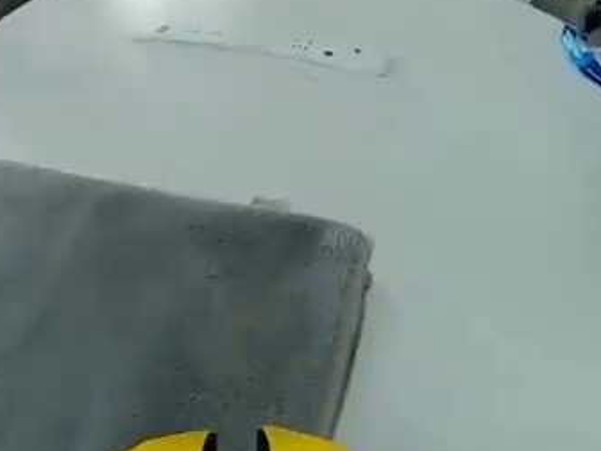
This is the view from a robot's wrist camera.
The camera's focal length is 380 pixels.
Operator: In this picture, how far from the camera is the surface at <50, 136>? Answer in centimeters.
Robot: I'd say 26.8 cm.
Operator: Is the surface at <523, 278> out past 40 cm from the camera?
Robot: No
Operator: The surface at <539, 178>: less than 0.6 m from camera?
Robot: Yes
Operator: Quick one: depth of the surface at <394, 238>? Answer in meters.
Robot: Depth: 0.224 m.
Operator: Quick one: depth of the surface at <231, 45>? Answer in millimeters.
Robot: 359 mm, roughly.
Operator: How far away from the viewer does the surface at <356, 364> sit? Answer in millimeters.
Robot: Roughly 177 mm from the viewpoint.
